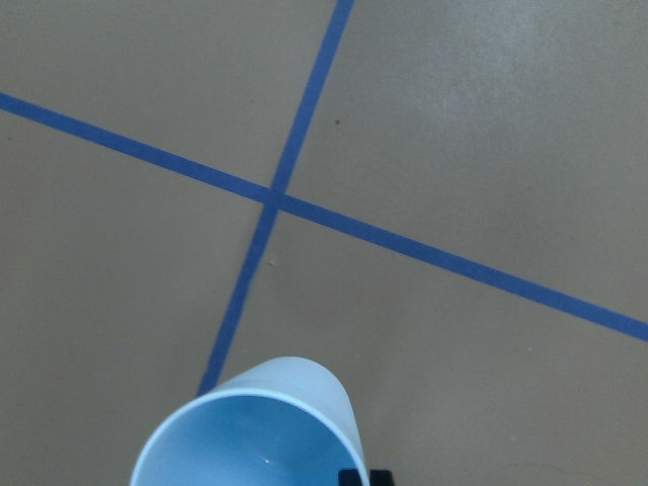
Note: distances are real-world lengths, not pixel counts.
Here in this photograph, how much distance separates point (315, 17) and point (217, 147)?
0.099 meters

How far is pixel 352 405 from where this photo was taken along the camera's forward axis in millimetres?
282

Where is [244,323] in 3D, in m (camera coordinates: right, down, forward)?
(-0.049, 0.051, 0.288)

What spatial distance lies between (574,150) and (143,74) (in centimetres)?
26.6

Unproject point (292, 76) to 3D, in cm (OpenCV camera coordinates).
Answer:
(-2.0, -10.1, 28.6)

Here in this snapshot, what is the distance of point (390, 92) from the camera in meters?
0.281

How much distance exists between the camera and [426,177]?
280 mm

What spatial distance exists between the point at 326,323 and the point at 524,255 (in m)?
0.124

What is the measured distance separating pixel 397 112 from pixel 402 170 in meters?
0.035

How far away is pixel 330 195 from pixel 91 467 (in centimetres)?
22.8

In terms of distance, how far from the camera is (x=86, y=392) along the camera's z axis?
0.295 meters

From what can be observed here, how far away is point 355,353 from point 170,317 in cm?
11.7

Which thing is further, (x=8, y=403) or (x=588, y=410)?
(x=8, y=403)

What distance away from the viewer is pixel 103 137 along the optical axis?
0.968 ft

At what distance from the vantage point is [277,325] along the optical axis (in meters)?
0.286

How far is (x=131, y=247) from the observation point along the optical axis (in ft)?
0.962

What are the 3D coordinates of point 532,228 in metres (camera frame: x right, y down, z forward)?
(0.122, -0.008, 0.275)

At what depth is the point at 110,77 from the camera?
0.966 ft

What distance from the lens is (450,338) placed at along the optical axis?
0.278 m

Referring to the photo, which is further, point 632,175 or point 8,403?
point 8,403
